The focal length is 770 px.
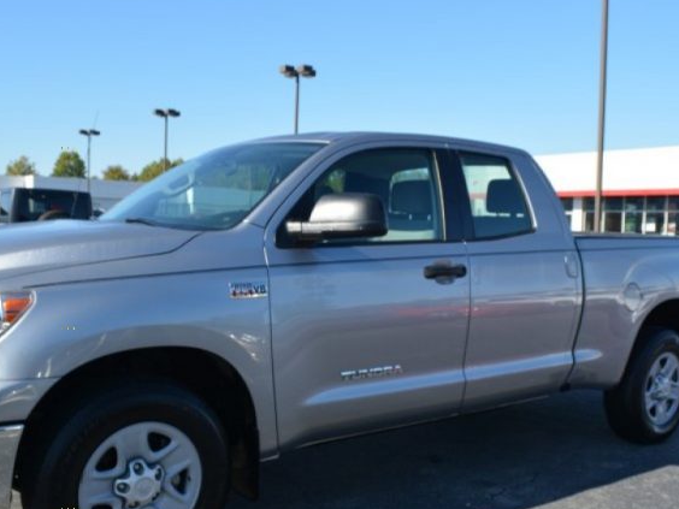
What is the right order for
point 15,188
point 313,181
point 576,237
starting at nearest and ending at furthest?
point 313,181 < point 576,237 < point 15,188

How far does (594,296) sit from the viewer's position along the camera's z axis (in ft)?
15.9

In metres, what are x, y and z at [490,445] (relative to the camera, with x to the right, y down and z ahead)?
(1.03, 1.31, 5.32)

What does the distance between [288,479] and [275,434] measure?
112 centimetres

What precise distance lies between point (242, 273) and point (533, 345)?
1988 millimetres

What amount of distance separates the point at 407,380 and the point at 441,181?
3.78ft

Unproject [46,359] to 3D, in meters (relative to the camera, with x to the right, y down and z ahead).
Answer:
(-1.10, 0.39, 2.85)

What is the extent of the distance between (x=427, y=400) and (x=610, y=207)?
42.0 m

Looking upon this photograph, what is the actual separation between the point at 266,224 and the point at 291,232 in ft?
0.40

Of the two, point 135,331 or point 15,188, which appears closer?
point 135,331

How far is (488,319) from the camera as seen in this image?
13.8 feet

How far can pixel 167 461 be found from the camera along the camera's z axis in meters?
3.17

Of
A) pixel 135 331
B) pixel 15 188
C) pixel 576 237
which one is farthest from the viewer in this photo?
pixel 15 188

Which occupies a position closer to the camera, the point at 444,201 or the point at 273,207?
the point at 273,207

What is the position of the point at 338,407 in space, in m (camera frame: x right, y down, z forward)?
(0.00, 0.73, 3.66)

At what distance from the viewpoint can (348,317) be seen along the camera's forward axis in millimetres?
3635

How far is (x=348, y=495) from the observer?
4.26 meters

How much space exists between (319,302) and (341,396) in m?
0.48

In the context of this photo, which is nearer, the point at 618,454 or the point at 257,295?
the point at 257,295

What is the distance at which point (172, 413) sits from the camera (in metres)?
3.12

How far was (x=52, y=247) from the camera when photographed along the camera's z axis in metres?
3.06

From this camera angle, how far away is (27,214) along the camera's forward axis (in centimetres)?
1474

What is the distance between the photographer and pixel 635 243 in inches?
208
